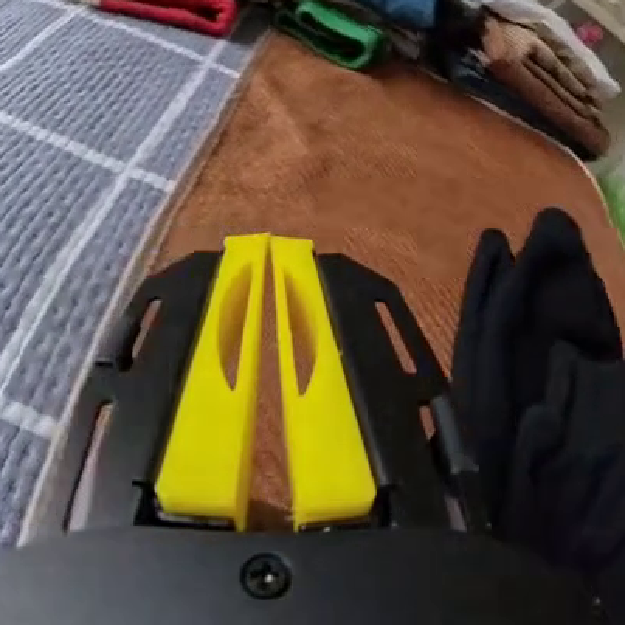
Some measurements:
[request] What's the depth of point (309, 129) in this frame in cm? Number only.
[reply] 63.6
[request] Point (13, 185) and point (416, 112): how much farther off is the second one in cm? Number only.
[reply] 42.2
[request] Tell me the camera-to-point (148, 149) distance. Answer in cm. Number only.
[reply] 49.3
